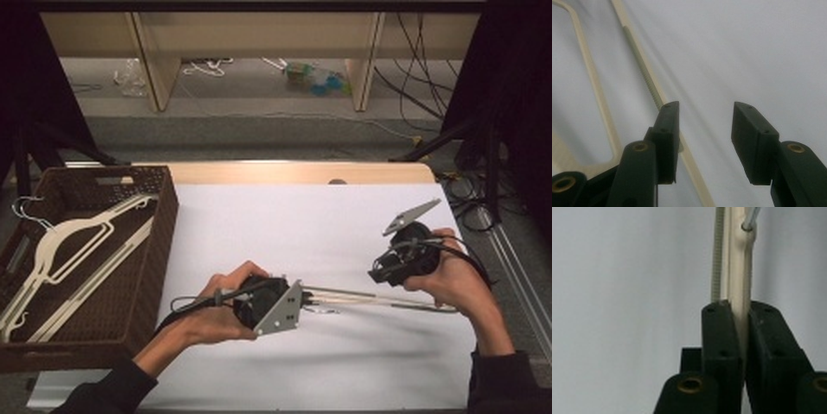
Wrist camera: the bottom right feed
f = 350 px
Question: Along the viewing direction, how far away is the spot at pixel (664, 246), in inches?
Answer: That's 13.1 inches.

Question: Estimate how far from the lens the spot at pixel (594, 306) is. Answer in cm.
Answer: Approximately 36.9 centimeters.

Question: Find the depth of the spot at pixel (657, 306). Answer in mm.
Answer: 310 millimeters from the camera.

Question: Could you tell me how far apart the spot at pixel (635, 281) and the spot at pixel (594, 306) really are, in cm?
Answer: Just about 5.9 centimeters.

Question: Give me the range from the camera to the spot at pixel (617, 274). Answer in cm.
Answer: The spot at pixel (617, 274) sits about 36.2 centimeters away.

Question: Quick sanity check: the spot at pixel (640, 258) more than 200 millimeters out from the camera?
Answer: Yes

